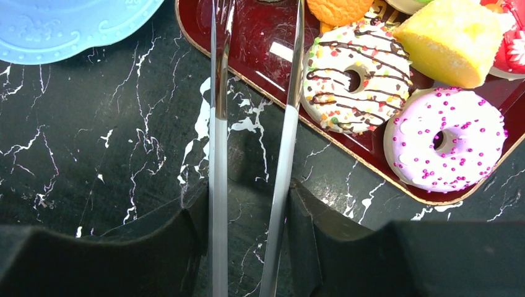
- Scanning the photo from its left edge to its right, does the centre come after or before the pink donut near x=451, y=111?
(A) after
(B) before
- B
- With x growing to the right, is centre_x minus the pink donut near x=451, y=111's x greater than zero?
(A) no
(B) yes
- A
- If this photo were mirrored left to right, would the yellow cake end up on the right half?
(A) no
(B) yes
- A
- If someone blew on the yellow cake from the side facing away from the middle of the photo, which way would it drift in the image, right or left?
(A) right
(B) left
- B
